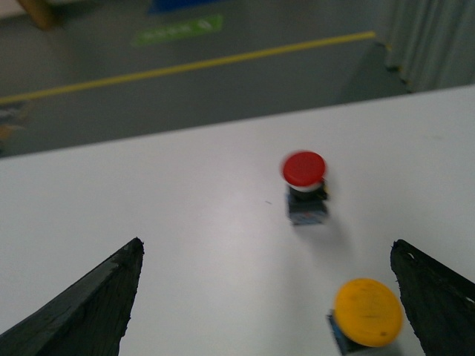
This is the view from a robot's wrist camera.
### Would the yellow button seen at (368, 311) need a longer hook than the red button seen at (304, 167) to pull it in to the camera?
No

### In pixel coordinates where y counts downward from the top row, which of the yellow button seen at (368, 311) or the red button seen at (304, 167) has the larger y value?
The yellow button

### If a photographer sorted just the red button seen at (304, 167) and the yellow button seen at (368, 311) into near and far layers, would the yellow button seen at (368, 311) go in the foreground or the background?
The foreground

